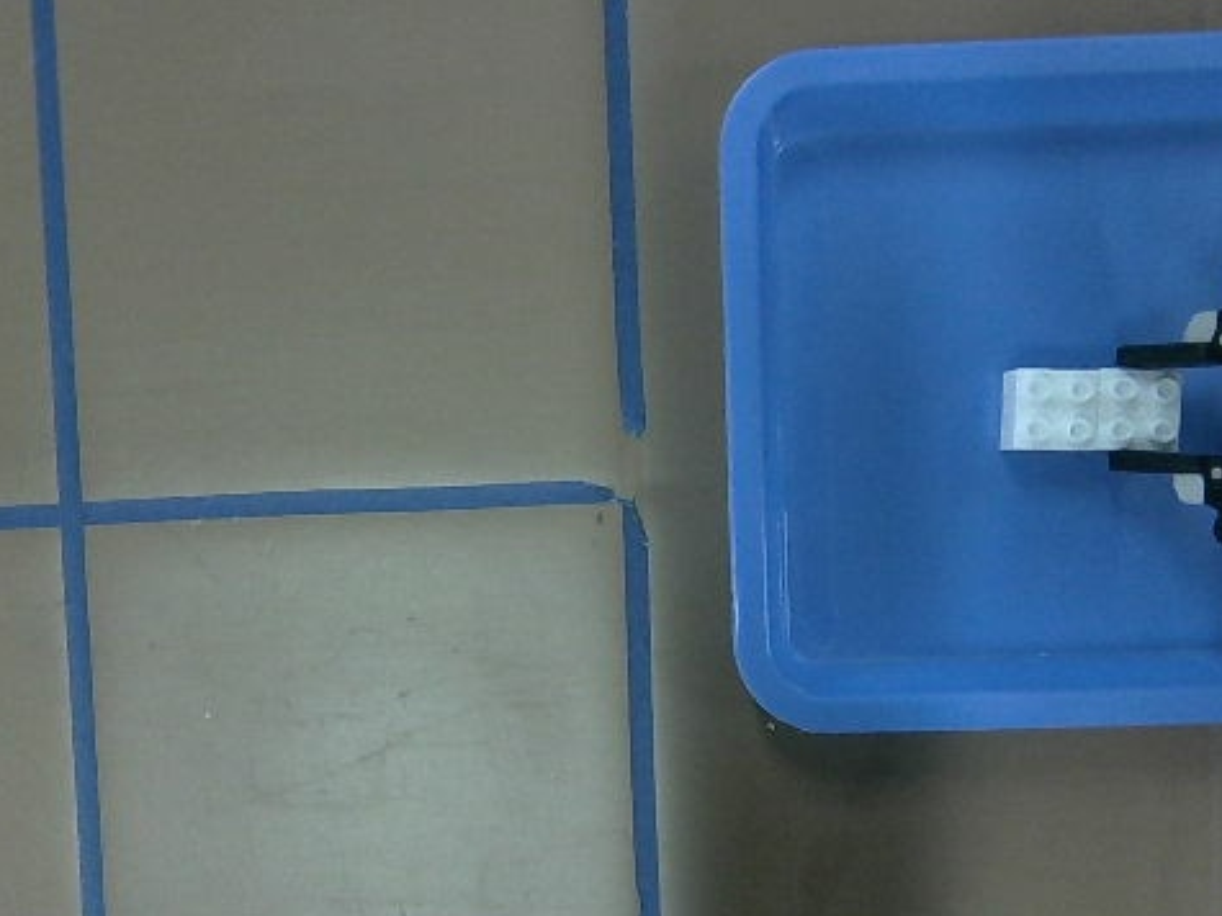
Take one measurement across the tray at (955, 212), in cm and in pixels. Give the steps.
True span ≈ 26.1 cm
Opposite edges: (1051, 43), (1078, 724)
Span in the image = √((1078 − 1051)² + (724 − 43)²) = 682 px
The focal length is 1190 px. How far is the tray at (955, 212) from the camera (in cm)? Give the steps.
Depth = focal length × true span / span in the image = 1190 × 26.1 / 682 = 45.5 cm
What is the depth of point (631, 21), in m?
0.493
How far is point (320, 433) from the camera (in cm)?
50.6
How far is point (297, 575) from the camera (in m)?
0.509
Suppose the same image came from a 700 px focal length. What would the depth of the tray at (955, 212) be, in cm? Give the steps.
Depth = focal length × true span / span in the image = 700 × 26.1 / 682 = 26.8 cm
